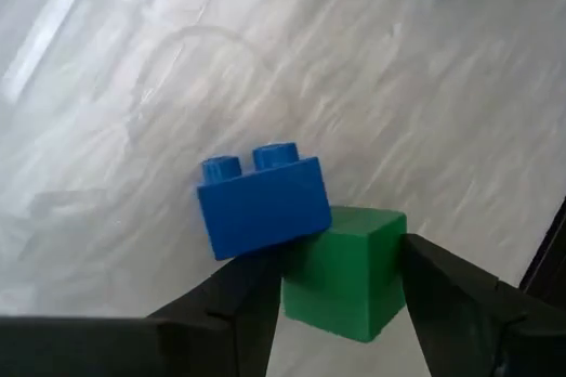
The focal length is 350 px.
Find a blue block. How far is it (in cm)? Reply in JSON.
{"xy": [263, 200], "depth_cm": 8.2}
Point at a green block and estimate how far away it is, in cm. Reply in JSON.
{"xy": [345, 272], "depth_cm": 8.8}
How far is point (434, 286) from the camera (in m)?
0.079
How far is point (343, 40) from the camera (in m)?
0.114
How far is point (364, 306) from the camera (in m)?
0.088
